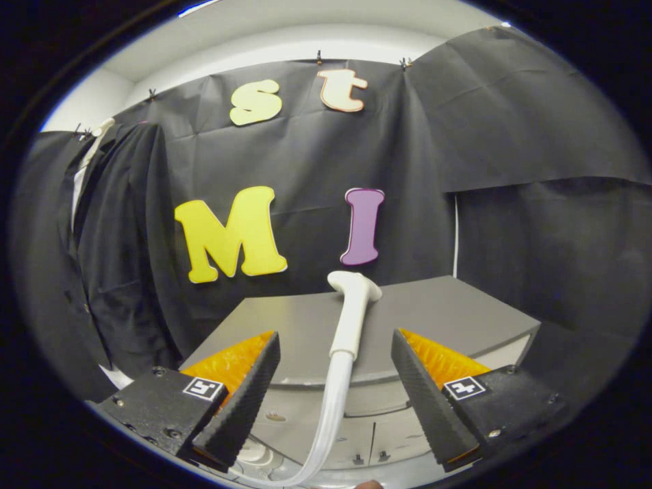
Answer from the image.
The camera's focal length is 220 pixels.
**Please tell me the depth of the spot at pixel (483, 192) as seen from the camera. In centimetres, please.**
~53.4 centimetres.

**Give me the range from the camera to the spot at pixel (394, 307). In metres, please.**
~0.384 metres.

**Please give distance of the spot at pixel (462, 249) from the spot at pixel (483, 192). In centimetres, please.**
~25.2 centimetres.

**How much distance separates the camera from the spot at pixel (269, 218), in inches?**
~27.0 inches.

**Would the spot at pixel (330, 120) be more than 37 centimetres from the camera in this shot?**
Yes.

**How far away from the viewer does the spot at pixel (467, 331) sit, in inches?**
~9.7 inches.

